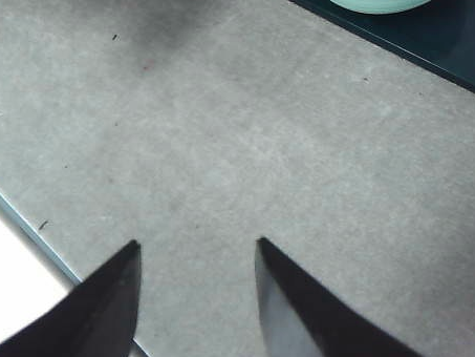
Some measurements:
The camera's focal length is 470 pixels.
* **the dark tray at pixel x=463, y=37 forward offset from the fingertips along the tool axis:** 8 inches
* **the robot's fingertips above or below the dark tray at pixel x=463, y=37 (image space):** below
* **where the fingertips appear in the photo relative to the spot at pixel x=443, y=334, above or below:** above
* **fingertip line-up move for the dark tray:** right by 7 inches / up by 1 inch
